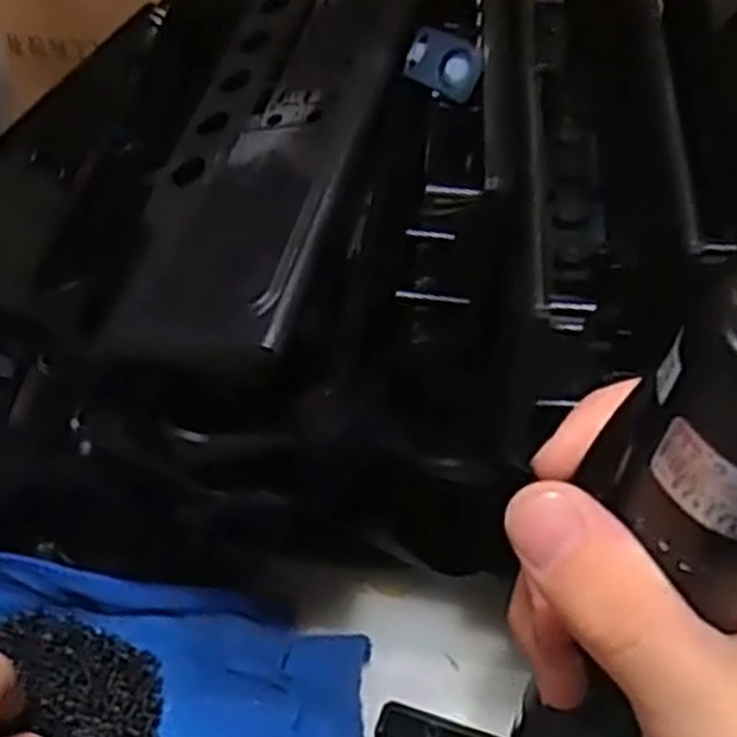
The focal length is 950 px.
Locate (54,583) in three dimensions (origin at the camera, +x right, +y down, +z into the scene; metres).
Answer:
(-0.127, 0.087, 0.383)

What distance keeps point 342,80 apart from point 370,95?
0.037 feet

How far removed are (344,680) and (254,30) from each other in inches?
9.58

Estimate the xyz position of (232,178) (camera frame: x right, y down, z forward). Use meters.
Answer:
(-0.041, -0.057, 0.282)

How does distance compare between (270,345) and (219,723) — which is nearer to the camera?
(270,345)

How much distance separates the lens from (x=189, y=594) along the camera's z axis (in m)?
0.382

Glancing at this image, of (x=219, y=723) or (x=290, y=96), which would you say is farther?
(x=219, y=723)

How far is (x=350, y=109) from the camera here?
289mm

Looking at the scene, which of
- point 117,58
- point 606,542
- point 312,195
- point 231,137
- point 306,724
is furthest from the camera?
point 117,58

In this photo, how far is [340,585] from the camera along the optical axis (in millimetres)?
403

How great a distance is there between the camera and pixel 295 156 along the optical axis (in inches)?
10.89

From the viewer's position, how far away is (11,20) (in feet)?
3.938

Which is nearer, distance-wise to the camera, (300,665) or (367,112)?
(367,112)

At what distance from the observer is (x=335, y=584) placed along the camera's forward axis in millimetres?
403

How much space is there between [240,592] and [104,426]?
140 millimetres

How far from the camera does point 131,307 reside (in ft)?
0.884

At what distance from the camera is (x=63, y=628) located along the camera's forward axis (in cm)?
38.3

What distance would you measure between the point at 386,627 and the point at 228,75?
8.78 inches

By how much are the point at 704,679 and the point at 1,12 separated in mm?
1263

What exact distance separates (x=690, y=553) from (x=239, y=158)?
0.572ft

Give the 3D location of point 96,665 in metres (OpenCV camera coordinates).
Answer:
(-0.105, 0.114, 0.369)

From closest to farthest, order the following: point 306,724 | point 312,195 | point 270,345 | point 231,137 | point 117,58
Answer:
point 270,345
point 312,195
point 231,137
point 306,724
point 117,58

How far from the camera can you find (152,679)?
370 millimetres
